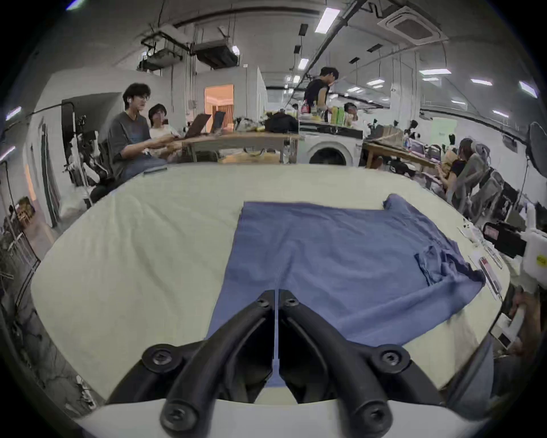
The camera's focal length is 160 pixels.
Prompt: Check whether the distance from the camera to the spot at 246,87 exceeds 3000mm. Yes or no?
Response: Yes

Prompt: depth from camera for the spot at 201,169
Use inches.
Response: 32.3in

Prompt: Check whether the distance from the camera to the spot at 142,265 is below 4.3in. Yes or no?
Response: No

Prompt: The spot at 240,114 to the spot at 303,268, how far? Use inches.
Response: 246.0in

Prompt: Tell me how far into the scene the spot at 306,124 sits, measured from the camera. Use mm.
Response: 1128mm

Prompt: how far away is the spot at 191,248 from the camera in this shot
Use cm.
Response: 30.5cm

